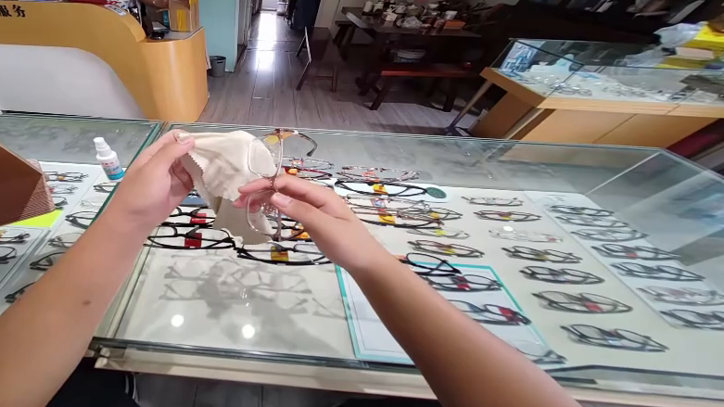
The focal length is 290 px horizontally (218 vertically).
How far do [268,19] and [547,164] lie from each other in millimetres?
7697

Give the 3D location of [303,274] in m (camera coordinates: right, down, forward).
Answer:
(-0.118, 0.192, 0.639)

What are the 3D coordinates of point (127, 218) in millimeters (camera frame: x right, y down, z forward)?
(-200, 27, 215)

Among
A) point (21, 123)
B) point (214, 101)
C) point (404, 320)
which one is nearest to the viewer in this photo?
point (404, 320)

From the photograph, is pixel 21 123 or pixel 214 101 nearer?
pixel 21 123

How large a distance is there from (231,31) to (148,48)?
158.1cm

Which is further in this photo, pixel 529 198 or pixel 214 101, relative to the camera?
pixel 214 101

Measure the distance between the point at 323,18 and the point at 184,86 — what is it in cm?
344.0

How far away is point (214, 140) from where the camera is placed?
9.75 inches

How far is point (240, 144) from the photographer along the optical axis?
0.851 ft

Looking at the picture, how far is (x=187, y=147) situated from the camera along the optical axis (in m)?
0.23

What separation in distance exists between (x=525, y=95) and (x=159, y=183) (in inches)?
94.45

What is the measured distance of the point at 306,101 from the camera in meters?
2.63

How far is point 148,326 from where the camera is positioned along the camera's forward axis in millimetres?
459

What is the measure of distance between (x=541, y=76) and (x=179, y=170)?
262.5 centimetres

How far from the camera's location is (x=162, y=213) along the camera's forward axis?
0.845ft

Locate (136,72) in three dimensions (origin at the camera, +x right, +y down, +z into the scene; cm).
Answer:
(-132.9, -106.7, 130.2)

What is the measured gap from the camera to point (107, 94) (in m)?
1.32

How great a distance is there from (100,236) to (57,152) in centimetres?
83.9

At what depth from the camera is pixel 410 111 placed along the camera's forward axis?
3.05 m

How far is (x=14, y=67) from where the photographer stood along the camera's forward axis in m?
0.98

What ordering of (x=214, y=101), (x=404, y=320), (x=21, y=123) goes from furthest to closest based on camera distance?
(x=214, y=101), (x=21, y=123), (x=404, y=320)
